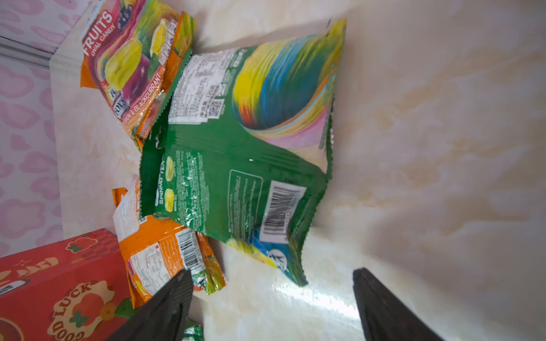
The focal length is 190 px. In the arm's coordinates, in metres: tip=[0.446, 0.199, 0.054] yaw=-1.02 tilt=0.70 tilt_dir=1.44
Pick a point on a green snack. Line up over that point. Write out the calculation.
Green snack: at (237, 165)
Where the gripper would land: (279, 270)
Error right in the image ~ -0.023 m
Error up in the image ~ 0.053 m
Image right, in the arm's axes = (cos(yaw), sin(yaw)) = (cos(-1.02), sin(-1.02)) = (0.523, -0.852)
Image up, in the arm's axes = (-sin(yaw), cos(yaw)) = (0.852, 0.523)
Move = error right * image right + error up * image up = -0.023 * (0.523, -0.852) + 0.053 * (0.852, 0.523) = (0.033, 0.047) m
Target = tip + move = (0.446, 0.199) + (0.033, 0.047) = (0.479, 0.246) m
Length of the move = sqrt(0.033**2 + 0.047**2) = 0.057 m
Lined up already (within 0.02 m)? 0.057 >= 0.02, so no
